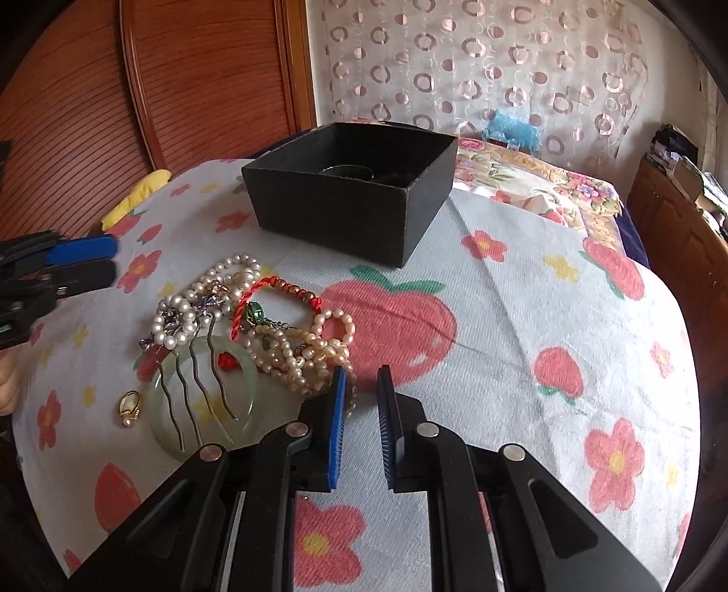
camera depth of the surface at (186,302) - 13.7 centimeters
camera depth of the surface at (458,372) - 12.9 centimeters
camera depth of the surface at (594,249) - 18.7 centimeters
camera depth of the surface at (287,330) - 13.7 centimeters
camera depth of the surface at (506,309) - 15.1 centimeters
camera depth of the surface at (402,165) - 23.4 centimeters
